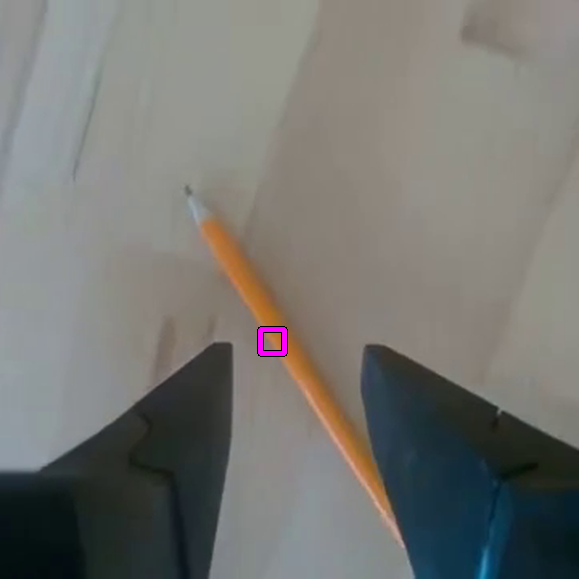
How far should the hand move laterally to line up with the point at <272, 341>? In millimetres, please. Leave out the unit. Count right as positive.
-5

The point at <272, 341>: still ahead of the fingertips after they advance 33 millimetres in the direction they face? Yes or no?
Yes.

